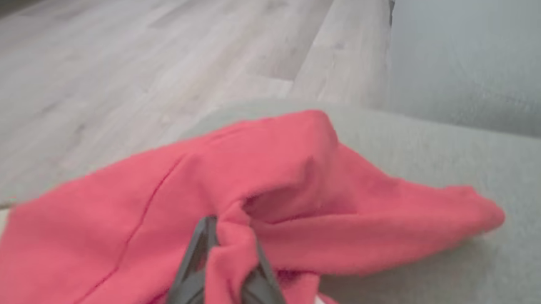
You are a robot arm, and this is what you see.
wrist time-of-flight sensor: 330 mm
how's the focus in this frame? soft, a bit blurry
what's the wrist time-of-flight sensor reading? 330 mm
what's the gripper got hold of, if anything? a reddish-pink cloth
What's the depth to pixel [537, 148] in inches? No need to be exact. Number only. 11
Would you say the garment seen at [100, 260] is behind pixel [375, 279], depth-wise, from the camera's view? no
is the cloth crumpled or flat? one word crumpled
